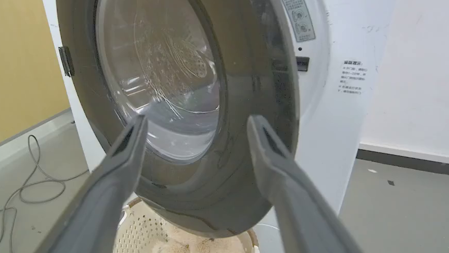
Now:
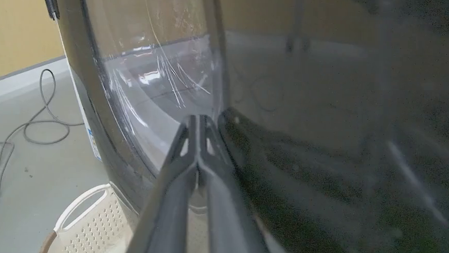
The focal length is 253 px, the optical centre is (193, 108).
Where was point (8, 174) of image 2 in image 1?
[16, 235]
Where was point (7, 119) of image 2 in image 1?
[1, 189]
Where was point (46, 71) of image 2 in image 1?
[31, 137]
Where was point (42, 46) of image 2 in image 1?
[24, 115]
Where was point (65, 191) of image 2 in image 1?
hidden
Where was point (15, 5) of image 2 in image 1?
out of view
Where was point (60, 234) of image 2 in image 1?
hidden
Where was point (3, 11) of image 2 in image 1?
out of view
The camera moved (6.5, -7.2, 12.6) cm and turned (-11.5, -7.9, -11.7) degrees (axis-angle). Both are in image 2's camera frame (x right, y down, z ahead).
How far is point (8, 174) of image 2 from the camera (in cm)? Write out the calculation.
In image 1: (16, 235)
Lens distortion: too large to triangulate
Estimated depth ≈ 68.5 cm
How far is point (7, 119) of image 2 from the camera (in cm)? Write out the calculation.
In image 1: (1, 189)
Lens distortion: too large to triangulate
Estimated depth ≈ 86.5 cm
